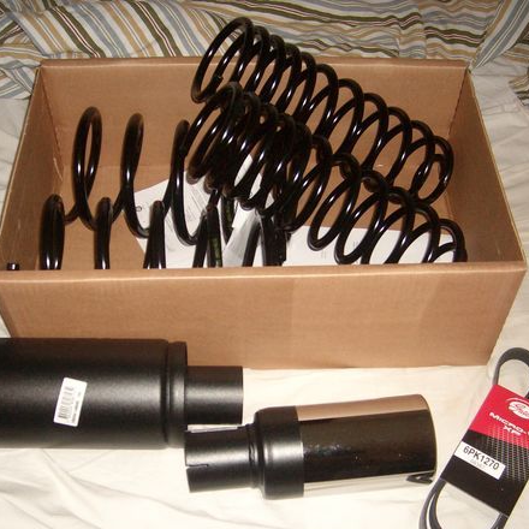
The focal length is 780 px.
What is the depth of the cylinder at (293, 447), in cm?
87.9
